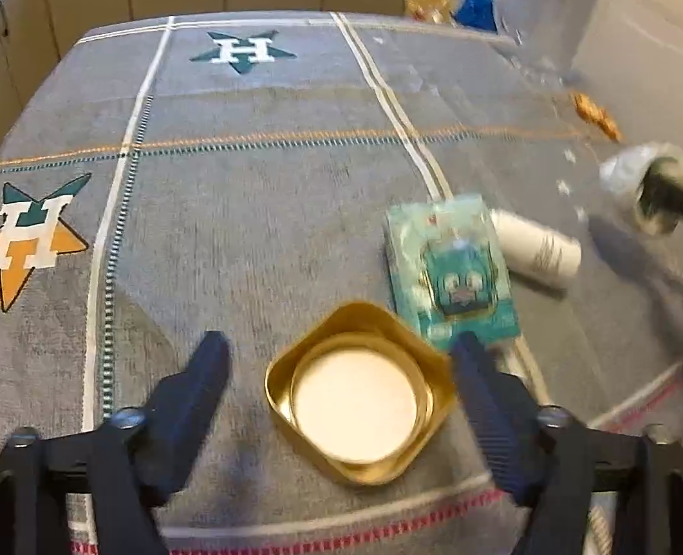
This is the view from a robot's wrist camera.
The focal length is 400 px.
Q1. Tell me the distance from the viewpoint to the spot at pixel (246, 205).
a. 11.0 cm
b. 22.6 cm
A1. b.

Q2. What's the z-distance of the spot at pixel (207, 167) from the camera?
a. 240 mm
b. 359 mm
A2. a.

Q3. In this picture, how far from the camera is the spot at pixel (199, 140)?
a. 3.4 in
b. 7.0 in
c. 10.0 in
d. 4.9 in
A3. c.

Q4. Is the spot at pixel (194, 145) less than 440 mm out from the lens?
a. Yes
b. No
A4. a.

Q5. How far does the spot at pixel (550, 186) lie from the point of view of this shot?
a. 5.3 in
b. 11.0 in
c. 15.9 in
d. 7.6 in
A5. b.

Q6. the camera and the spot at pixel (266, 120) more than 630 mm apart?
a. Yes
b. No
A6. b.

